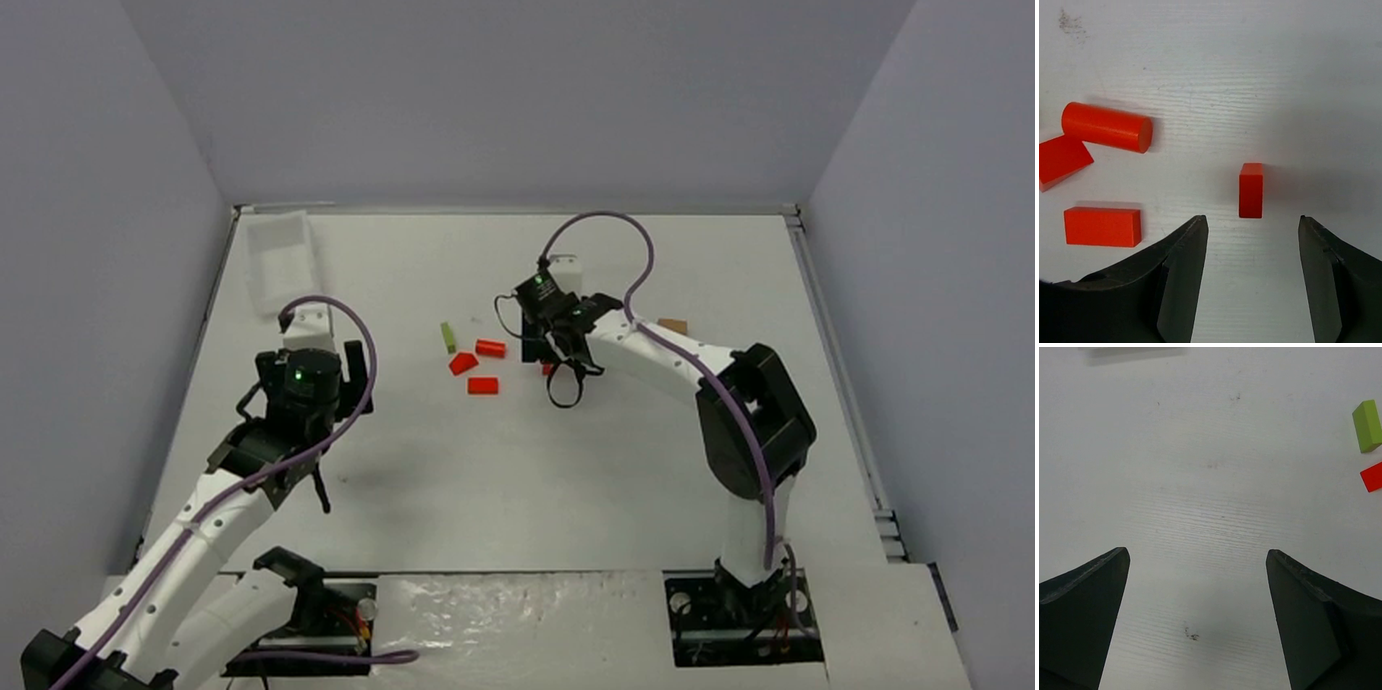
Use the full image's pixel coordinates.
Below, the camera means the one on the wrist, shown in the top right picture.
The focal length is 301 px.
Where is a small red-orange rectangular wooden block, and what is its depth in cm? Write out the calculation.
Location: (1250, 191)
Edge pixels: (1238, 190), (1264, 191)
Span in pixels = √((1264 - 1238)² + (191 - 190)²) = 26 px
Real span ≈ 1.3 cm
Distance = focal length × real span / span in pixels = 301 × 1.3 / 26 = 15.1 cm
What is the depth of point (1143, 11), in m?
0.19
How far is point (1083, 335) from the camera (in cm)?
5.1
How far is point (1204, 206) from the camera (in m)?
0.21
